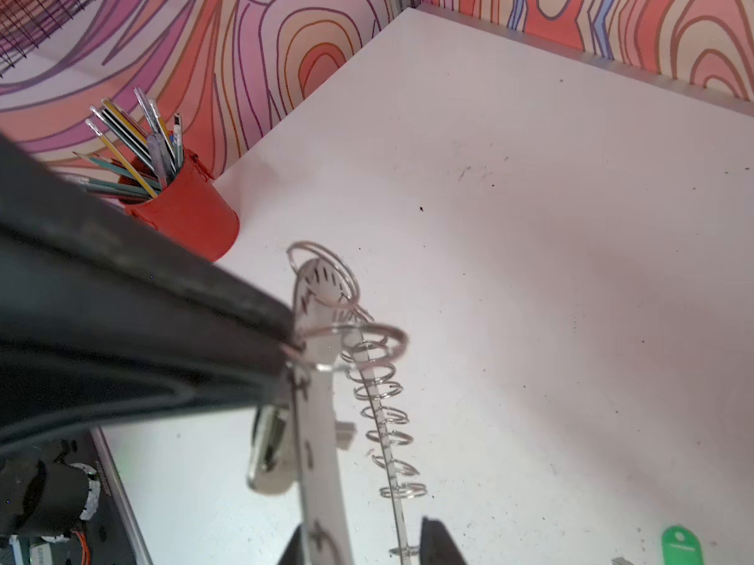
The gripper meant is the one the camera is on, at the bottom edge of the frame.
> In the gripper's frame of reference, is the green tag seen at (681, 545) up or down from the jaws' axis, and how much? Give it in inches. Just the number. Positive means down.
+7.0
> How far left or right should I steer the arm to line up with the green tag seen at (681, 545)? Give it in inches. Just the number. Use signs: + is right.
+8.5
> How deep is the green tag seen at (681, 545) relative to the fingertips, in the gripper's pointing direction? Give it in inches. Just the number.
5.1
